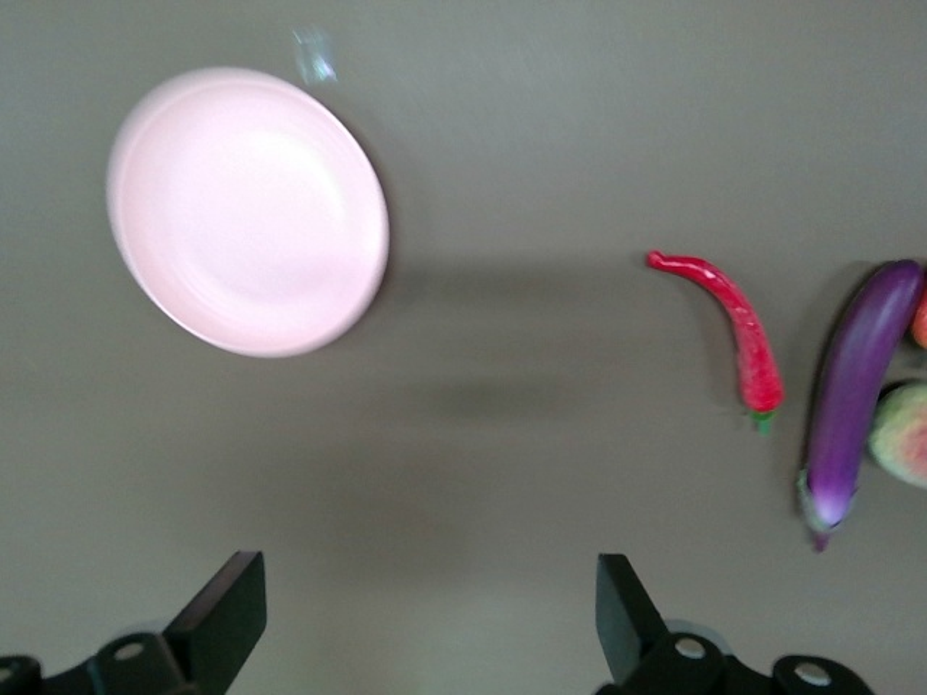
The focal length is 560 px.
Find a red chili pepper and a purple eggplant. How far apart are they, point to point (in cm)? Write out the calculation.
Red chili pepper: at (761, 384), depth ≈ 42.6 cm
Purple eggplant: at (874, 325), depth ≈ 40.1 cm
Gap in the image plane ≈ 8.2 cm
Depth gap = 42.6 - 40.1 = 2.5 cm
Straight-line distance = √(gap in the image plane² + depth gap²) = √(8.2² + 2.5²) = 8.6 cm
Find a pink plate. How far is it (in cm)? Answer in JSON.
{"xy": [246, 196], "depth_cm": 41.3}
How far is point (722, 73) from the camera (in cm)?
38.3
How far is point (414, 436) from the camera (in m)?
0.477
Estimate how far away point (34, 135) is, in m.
0.414
